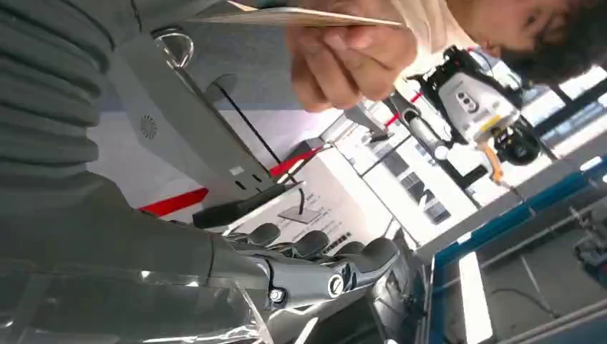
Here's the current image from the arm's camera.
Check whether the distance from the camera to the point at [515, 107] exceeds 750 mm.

Yes.

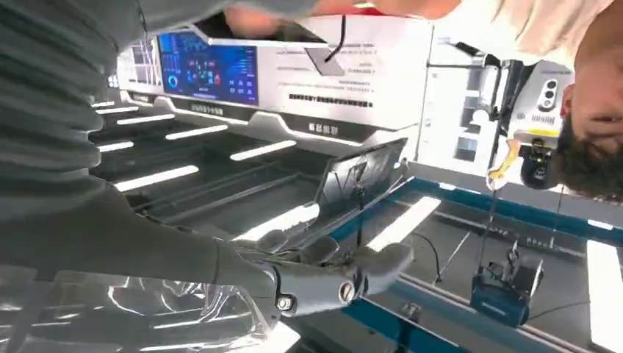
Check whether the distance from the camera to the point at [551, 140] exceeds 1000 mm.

Yes.

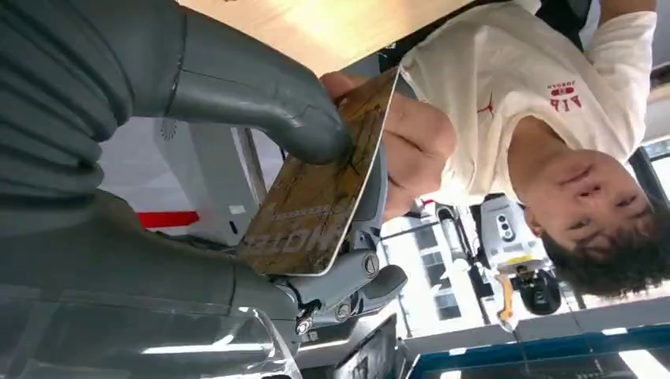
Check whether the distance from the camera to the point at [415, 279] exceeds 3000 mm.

Yes.

